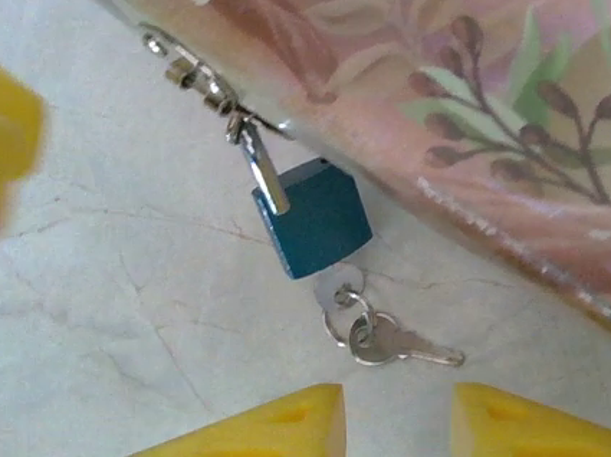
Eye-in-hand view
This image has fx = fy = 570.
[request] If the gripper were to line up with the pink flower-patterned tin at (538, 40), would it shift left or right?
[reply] Right.
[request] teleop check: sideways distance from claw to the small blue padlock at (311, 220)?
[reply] Left 0.8 inches.
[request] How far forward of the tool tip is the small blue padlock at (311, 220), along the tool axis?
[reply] 2.1 inches.
